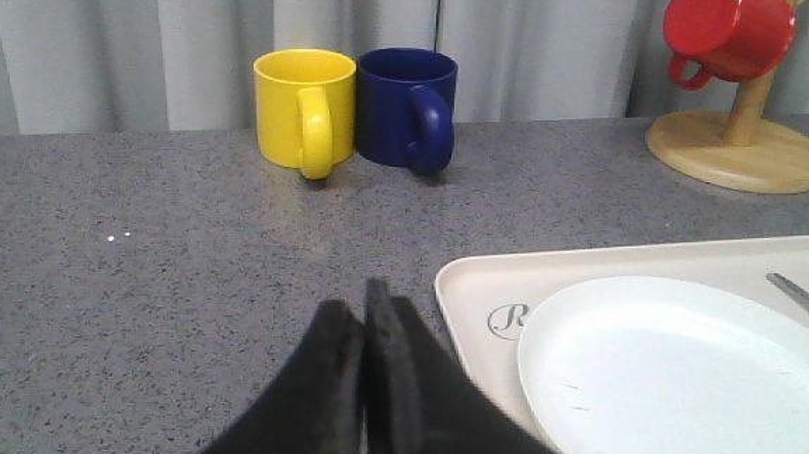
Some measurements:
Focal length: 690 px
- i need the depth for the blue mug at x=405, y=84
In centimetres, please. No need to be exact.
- 57 cm
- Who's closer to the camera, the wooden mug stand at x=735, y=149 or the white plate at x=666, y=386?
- the white plate
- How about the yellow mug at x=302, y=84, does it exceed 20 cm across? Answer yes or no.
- no
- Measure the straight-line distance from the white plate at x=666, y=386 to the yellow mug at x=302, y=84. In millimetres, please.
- 341 mm
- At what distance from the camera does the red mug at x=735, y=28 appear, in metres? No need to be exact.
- 0.51 m
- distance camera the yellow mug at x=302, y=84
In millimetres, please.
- 561 mm
